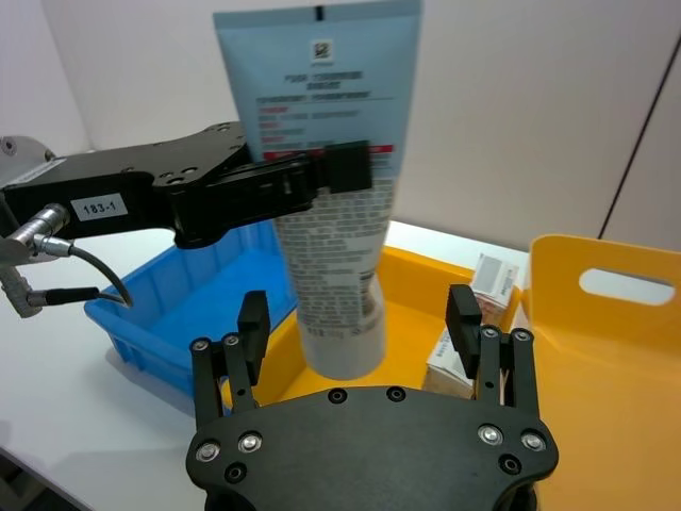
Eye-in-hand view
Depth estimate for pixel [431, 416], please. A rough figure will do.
0.11 m

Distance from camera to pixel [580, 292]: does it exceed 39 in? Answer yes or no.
No

